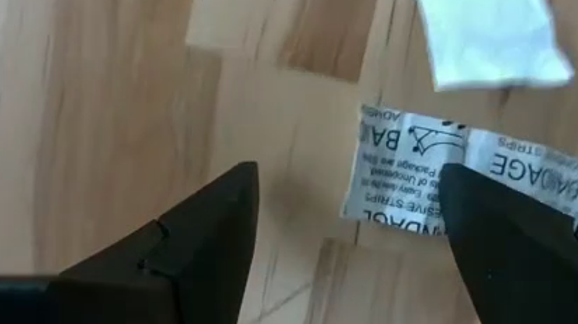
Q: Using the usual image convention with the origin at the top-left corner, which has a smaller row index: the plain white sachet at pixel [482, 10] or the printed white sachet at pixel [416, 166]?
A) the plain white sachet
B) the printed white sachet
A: A
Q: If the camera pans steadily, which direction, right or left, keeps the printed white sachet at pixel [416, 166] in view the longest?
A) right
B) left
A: A
